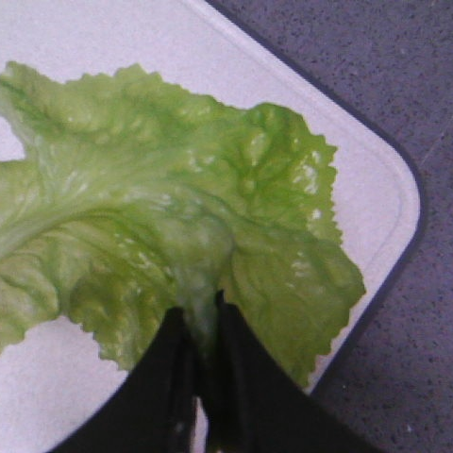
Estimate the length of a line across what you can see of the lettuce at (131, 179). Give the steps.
Real size ≈ 10.5 cm
Edge pixels: (126, 368), (135, 66)
Apparent size = √((135 - 126)² + (368 - 66)²) = 302 px
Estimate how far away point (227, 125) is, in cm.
15.5
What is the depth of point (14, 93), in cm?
14.8
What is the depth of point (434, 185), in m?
0.265
